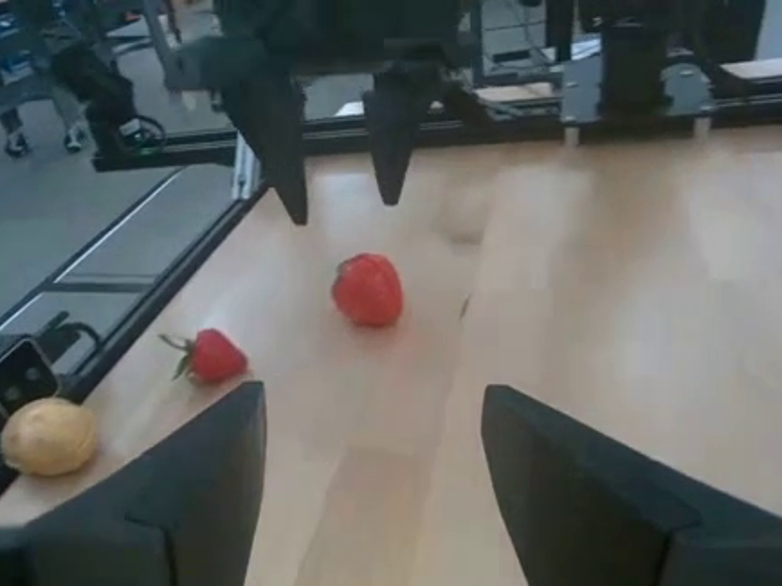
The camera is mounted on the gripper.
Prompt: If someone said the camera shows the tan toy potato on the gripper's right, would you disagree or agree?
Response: disagree

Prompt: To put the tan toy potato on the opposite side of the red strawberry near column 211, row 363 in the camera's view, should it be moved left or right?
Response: right

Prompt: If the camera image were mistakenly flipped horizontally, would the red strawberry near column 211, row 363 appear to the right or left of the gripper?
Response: right

